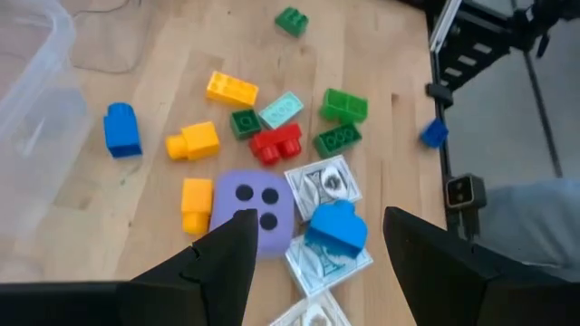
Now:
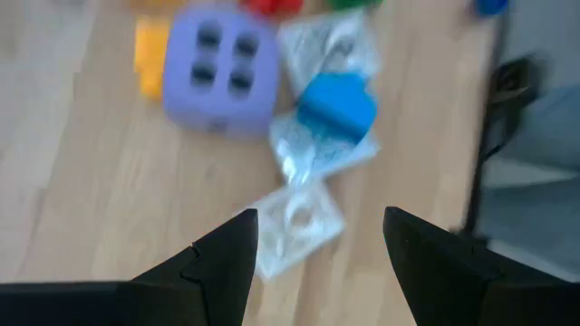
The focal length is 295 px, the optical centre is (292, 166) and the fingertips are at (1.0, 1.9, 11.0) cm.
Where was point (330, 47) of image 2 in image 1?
[322, 185]
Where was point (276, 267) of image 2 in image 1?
out of view
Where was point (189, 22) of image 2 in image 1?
[229, 183]
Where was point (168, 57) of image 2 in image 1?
[215, 209]
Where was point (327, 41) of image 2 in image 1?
[320, 181]
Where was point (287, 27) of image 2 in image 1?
[289, 173]
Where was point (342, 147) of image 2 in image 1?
[343, 262]
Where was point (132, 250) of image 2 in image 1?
out of view
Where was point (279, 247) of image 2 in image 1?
out of view
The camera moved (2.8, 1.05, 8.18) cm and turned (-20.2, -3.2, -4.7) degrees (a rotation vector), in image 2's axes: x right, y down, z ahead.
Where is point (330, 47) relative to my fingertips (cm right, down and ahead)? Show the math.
In image 1: (322, 185)
Lens distortion: small
Corrected for the turn = (322, 185) rotated by (20.2, 3.2, 4.7) degrees = (343, 82)
Parallax in y = 82 - 47 = 35 px
Pixels from centre = 82 - 166 = -84 px
Depth = (focal length * move down - pixels from centre * move ahead) / parallax = (295 * 1.05 - (-84) * 8.18) / 35 = (309.75 - (-687.12)) / 35 = 996.87 / 35 = 28.5 cm
Right of the camera = (x - centre x) * depth / focal length = (330 - 292) * 28.5 / 295 = 3.7 cm
Down from the camera = (y - centre y) * depth / focal length = (47 - 166) * 28.5 / 295 = -11.5 cm
Offset = (right, down, depth) - fingertips = (3.7, -11.5, 28.5) - (1.0, 1.9, 11.0) = (2.7, -13.4, 17.5) cm
If I closed now, would that point be between the fingertips? no
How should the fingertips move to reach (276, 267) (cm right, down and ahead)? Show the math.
In image 1: out of view, so can't triangulate
Depth by eye ≈ 27.1 cm
Right of the camera = (x - centre x) * depth / focal length = (276 - 292) * 27.1 / 295 = -1.5 cm
Down from the camera = (y - centre y) * depth / focal length = (267 - 166) * 27.1 / 295 = 9.3 cm
Offset = (right, down, depth) - fingertips = (-1.5, 9.3, 27.1) - (1.0, 1.9, 11.0) = (-2.5, 7.4, 16.1) cm
If I closed now, would that point be between the fingertips? no
